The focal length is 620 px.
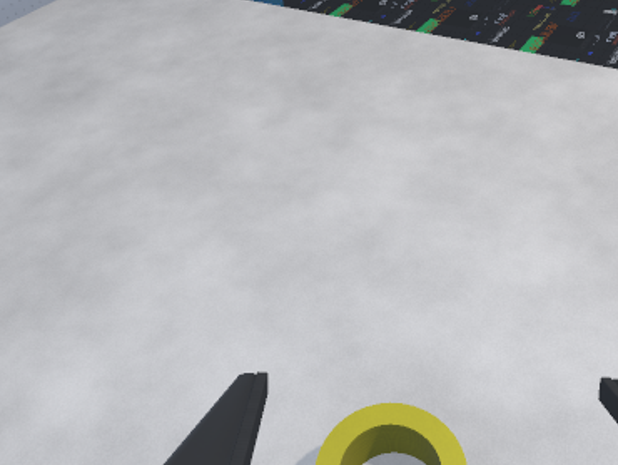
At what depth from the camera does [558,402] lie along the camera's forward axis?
222 millimetres

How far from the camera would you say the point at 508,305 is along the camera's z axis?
25.6 centimetres

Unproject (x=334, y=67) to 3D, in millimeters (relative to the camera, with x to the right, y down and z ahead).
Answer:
(18, -113, 421)

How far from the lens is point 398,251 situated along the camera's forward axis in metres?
0.288

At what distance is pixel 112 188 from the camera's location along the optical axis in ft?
1.176

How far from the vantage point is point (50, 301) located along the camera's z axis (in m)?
0.300

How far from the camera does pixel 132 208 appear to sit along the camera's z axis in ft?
1.123

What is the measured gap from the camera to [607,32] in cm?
172.4

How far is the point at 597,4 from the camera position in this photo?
1.856 metres

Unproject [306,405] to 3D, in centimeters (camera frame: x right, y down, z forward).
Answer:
(-0.1, 6.5, 23.9)

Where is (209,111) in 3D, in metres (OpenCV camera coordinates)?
(-0.064, -0.079, 0.404)

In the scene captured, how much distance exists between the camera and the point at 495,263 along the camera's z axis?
0.273 meters
